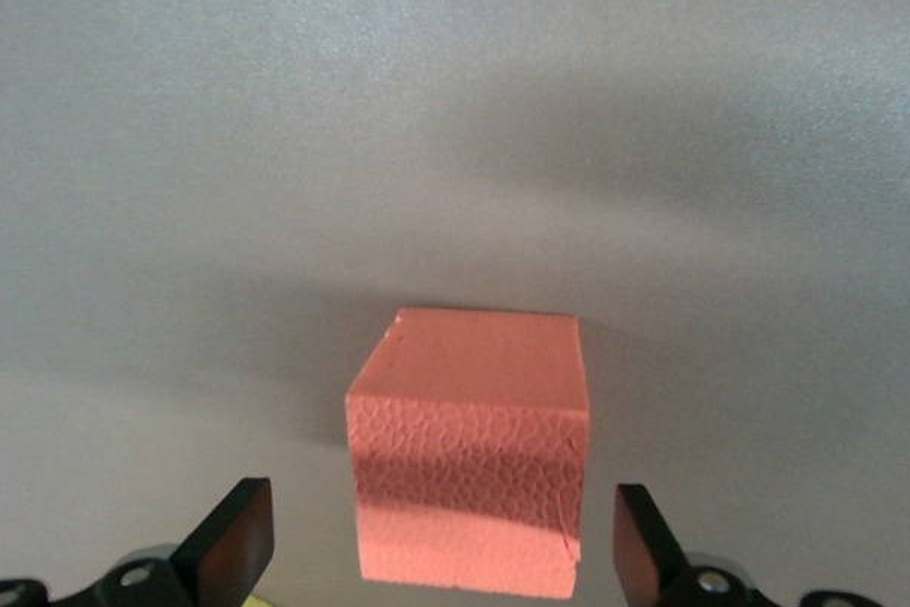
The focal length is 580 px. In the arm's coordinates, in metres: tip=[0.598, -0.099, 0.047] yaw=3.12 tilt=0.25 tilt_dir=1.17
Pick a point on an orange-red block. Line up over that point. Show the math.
Orange-red block: at (469, 446)
Where the gripper would land: (444, 513)
Gap right in the image: about 0.008 m
Gap up in the image: about 0.028 m
Image right, in the arm's axes = (cos(yaw), sin(yaw)) = (cos(3.12), sin(3.12)) = (-1.000, 0.022)
Image up, in the arm's axes = (-sin(yaw), cos(yaw)) = (-0.022, -1.000)
Move = gap right * image right + gap up * image up = 0.008 * (-1.000, 0.022) + 0.028 * (-0.022, -1.000) = (-0.009, -0.028) m
New position = tip + move = (0.598, -0.099) + (-0.009, -0.028) = (0.589, -0.127) m
Length of the move = sqrt((-0.009)^2 + (-0.028)^2) = 0.029 m
Lined up to begin with (within 0.02 m)? 0.029 >= 0.02, so no
